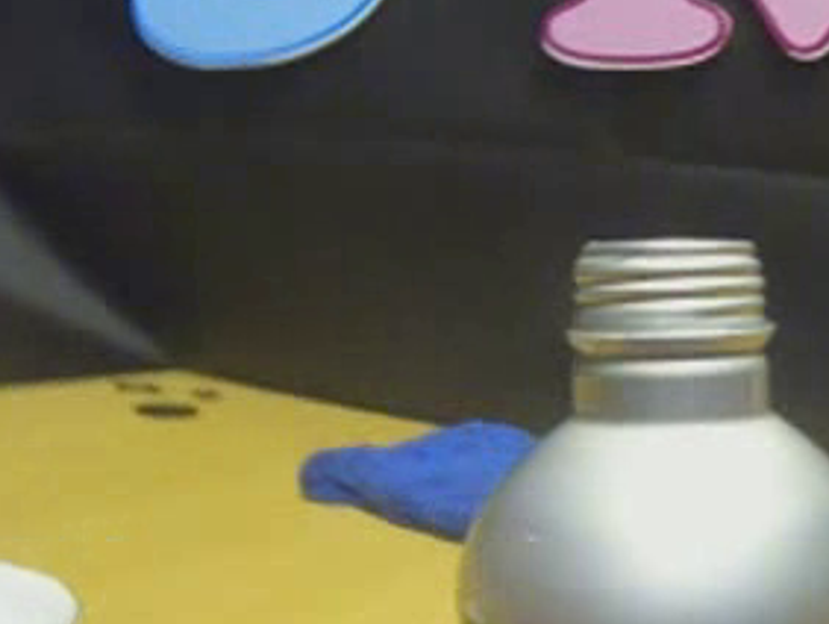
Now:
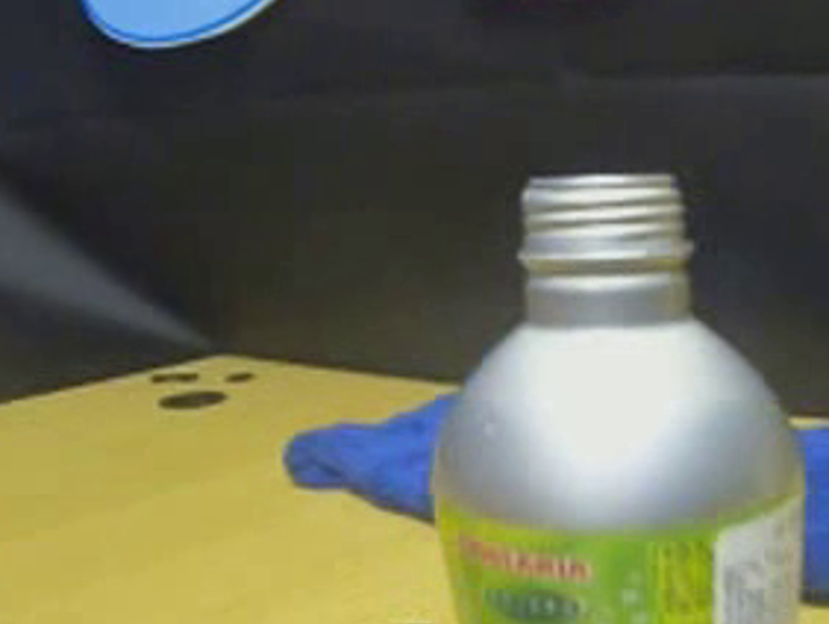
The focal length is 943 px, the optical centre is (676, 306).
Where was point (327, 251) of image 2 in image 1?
[307, 267]
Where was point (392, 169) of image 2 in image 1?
[403, 187]
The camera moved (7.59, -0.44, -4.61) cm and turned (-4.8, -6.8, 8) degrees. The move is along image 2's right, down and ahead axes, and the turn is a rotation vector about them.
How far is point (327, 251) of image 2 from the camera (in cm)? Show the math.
Match in image 1: (307, 267)
Lens distortion: too large to triangulate
Estimated depth ≈ 64.2 cm
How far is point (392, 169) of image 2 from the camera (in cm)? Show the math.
Match in image 1: (403, 187)
Lens distortion: too large to triangulate
Estimated depth ≈ 59.5 cm
